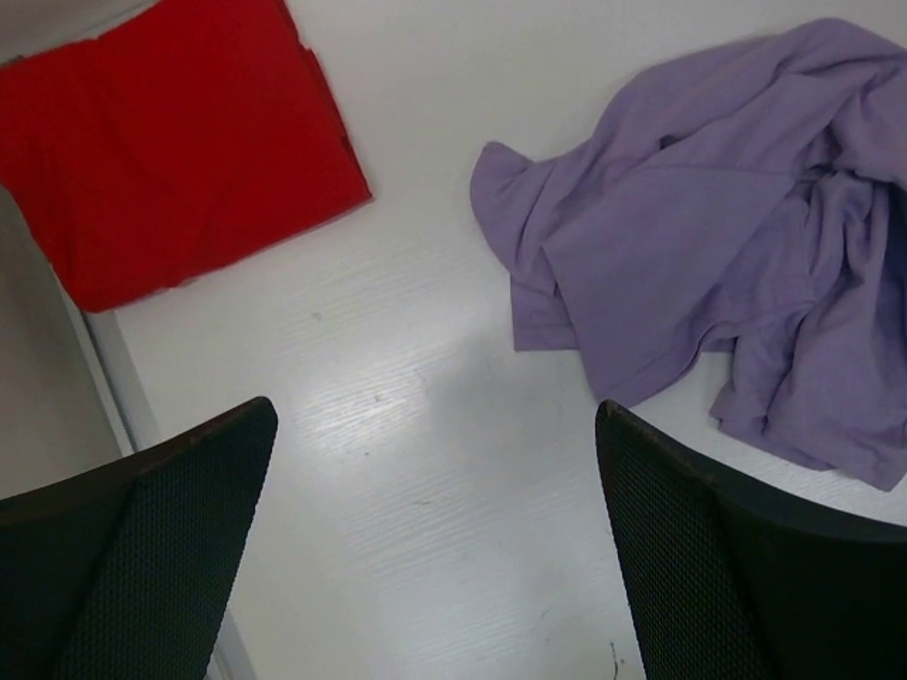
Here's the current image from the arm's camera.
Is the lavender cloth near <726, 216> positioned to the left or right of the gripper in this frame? Right, judging by the image.
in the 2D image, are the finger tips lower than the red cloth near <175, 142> Yes.
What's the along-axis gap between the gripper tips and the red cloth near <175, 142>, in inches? The red cloth near <175, 142> is 11.8 in ahead.
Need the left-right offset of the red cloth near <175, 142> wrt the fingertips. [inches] It's 8.1 in left.
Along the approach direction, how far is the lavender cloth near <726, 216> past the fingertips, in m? Estimated 0.247 m.
